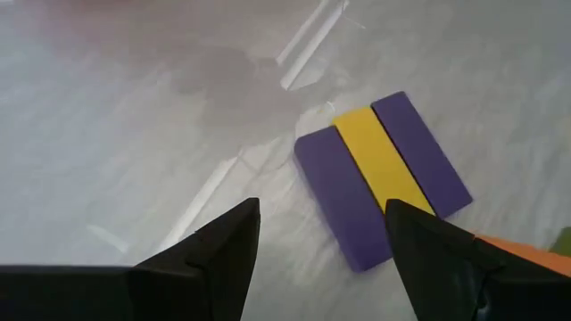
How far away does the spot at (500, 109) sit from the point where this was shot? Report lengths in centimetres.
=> 20.4 cm
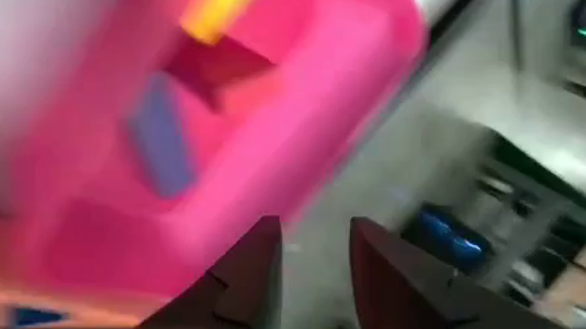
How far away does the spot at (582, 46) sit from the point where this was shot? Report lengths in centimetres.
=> 268.9 cm
